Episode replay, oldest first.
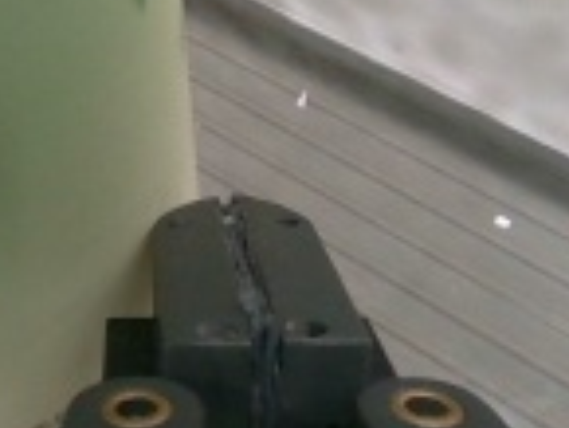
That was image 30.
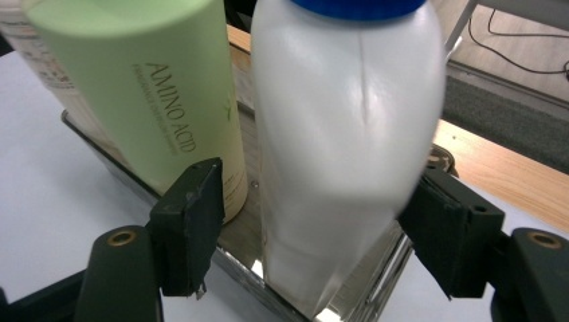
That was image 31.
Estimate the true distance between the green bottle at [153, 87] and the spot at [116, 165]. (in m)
0.105 m
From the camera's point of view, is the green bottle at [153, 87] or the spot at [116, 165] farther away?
the spot at [116, 165]
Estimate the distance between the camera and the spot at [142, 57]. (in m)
0.110 m
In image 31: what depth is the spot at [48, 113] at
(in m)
0.326 m
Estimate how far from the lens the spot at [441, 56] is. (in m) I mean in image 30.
0.205 m
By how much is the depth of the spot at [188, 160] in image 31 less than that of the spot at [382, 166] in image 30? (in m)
0.036 m
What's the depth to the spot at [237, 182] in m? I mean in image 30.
0.197 m
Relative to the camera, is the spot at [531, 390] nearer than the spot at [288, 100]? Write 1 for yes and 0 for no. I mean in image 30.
1
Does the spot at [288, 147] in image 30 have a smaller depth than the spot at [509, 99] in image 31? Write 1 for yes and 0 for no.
1
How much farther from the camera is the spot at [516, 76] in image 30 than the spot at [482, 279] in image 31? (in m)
0.126 m
